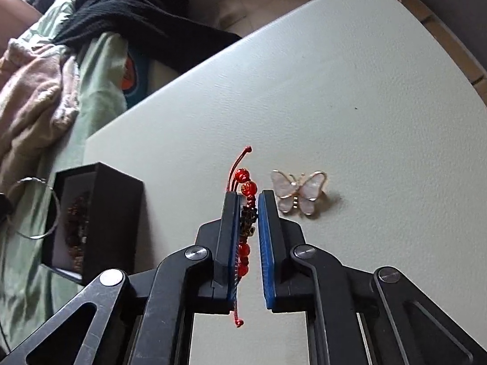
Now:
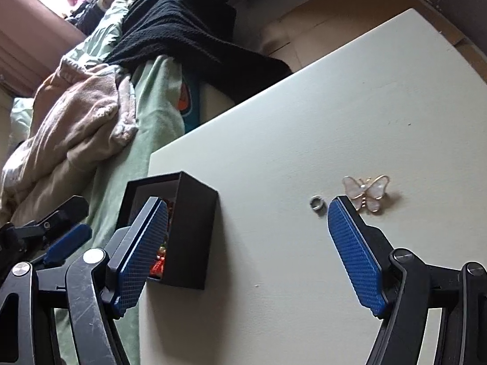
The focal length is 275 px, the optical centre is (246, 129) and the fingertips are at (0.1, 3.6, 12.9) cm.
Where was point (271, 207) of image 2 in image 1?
[193, 201]
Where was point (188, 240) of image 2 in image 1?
[108, 236]
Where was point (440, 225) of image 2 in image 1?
[387, 233]
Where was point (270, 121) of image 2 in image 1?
[194, 102]
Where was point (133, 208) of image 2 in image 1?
[62, 202]
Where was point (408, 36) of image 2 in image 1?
[359, 5]
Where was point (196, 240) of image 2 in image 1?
[118, 237]
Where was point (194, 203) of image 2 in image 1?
[114, 197]
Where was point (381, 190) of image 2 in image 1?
[316, 189]
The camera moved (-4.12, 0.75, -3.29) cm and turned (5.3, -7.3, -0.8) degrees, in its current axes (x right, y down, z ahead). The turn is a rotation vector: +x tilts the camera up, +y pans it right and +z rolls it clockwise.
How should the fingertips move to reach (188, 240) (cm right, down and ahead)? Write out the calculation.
Match in image 1: (108, 236)
Lens distortion: too large to triangulate
Estimated depth ~ 24.7 cm
Right of the camera ~ -5.6 cm
Down from the camera ~ 10.7 cm
From the fingertips = (right, down, depth) - fingertips = (-5.6, 10.7, 24.7) - (0.1, 3.6, 12.9) = (-5.7, 7.1, 11.8) cm
Between the fingers? no
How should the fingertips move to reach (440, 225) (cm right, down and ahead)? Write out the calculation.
Match in image 1: (387, 233)
Lens distortion: too large to triangulate
Estimated depth ~ 15.5 cm
Right of the camera ~ 14.2 cm
Down from the camera ~ 7.0 cm
From the fingertips = (right, down, depth) - fingertips = (14.2, 7.0, 15.5) - (0.1, 3.6, 12.9) = (14.1, 3.4, 2.6) cm
Between the fingers? no
